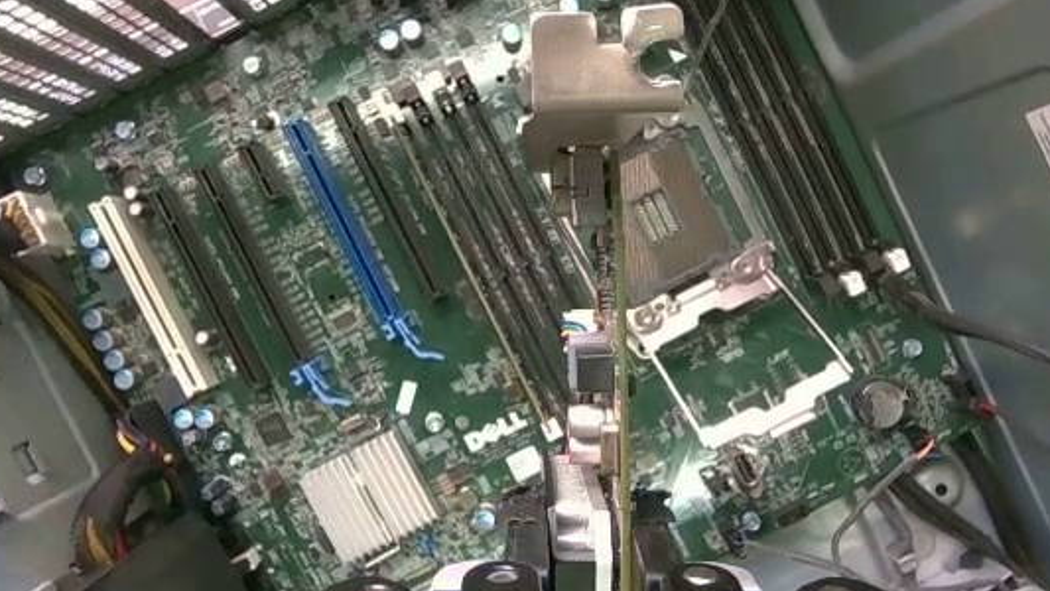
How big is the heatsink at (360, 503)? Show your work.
Physical size ≈ 4.4 cm
Edges: (320, 525), (415, 474)
Size in the image = √((415 − 320)² + (525 − 474)²) = 108 px
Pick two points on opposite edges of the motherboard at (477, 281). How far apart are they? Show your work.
Physical size ≈ 30.4 cm
Edges: (180, 436), (833, 98)
Size in the image = √((833 − 180)² + (436 − 98)²) = 735 px
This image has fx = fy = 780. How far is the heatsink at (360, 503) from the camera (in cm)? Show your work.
Depth = focal length × physical size ÷ size in the image = 780 × 4.4 ÷ 108 = 31.8 cm
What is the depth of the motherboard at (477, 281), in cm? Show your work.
Depth = focal length × physical size ÷ size in the image = 780 × 30.4 ÷ 735 = 32.3 cm
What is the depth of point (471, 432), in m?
0.324
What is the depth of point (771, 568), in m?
0.340
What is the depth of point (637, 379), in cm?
32.5
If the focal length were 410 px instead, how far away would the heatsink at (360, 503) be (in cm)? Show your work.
Depth = focal length × physical size ÷ size in the image = 410 × 4.4 ÷ 108 = 16.7 cm
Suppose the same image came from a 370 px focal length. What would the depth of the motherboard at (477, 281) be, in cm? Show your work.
Depth = focal length × physical size ÷ size in the image = 370 × 30.4 ÷ 735 = 15.3 cm
